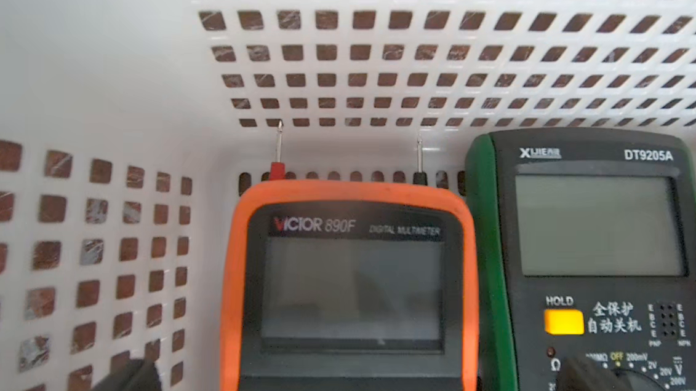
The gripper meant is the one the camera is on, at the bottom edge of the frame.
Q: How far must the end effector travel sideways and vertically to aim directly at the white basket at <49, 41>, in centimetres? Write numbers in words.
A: Left seven centimetres; up seven centimetres
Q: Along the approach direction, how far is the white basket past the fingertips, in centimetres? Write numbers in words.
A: Three centimetres
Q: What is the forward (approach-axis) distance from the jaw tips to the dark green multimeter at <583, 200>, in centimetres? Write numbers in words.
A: Seven centimetres
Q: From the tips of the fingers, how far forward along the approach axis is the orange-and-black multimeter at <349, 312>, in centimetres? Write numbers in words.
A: Three centimetres
